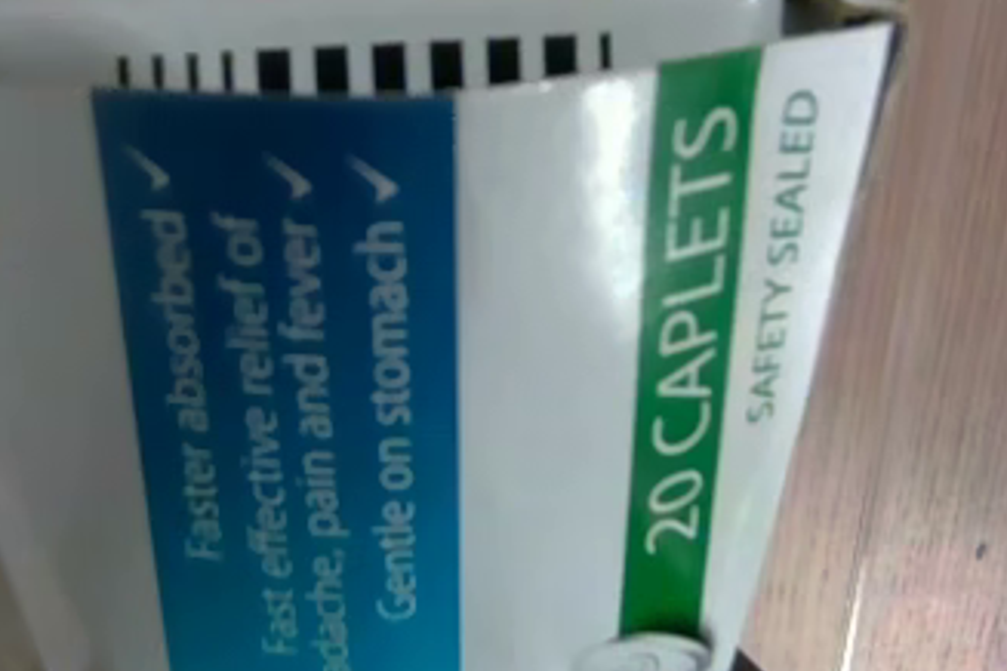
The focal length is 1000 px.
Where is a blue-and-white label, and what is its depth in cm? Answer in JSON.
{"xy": [281, 198], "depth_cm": 4.7}
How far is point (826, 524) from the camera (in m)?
0.18
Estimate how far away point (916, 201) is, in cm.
16.4
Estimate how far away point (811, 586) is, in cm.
18.6
